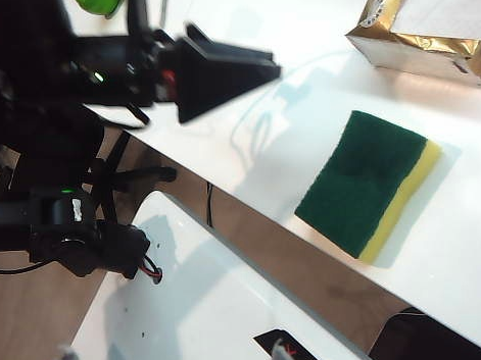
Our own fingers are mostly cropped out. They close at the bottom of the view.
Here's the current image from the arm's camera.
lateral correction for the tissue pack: 16.5 cm to the right
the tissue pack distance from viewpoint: 31.0 cm
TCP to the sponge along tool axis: 24.7 cm
